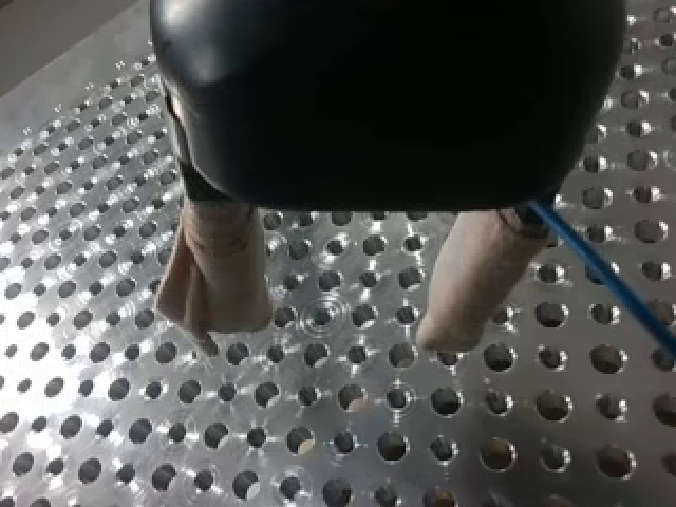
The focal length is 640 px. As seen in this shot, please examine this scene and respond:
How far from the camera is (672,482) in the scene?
153 mm

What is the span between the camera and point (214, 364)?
213 millimetres

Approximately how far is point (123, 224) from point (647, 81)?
0.21m

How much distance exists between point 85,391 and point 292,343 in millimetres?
78

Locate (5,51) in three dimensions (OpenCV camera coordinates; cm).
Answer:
(-101.7, -61.6, 195.5)

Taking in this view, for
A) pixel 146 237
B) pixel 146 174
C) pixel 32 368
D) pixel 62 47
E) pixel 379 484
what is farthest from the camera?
pixel 62 47

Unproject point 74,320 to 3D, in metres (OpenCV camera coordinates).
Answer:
(-0.102, 0.026, 0.245)

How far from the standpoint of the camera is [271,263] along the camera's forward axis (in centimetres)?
23.2

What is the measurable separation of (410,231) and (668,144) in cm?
8.5

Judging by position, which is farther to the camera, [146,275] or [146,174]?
[146,174]

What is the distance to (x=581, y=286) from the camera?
0.19 metres

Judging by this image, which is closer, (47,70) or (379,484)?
(379,484)

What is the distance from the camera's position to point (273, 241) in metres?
0.24

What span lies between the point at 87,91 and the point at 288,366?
21.7 cm

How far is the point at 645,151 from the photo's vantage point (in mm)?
211

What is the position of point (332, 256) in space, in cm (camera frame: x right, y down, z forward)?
(-0.2, 0.1, 22.5)

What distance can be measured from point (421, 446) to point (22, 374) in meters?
0.15

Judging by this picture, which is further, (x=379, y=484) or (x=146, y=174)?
(x=146, y=174)

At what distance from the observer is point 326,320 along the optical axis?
0.21 metres

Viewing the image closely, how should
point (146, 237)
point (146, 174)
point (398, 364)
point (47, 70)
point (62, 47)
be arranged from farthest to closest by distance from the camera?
1. point (62, 47)
2. point (47, 70)
3. point (146, 174)
4. point (146, 237)
5. point (398, 364)

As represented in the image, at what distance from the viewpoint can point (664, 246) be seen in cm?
18.9

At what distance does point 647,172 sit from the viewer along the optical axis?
8.11 inches
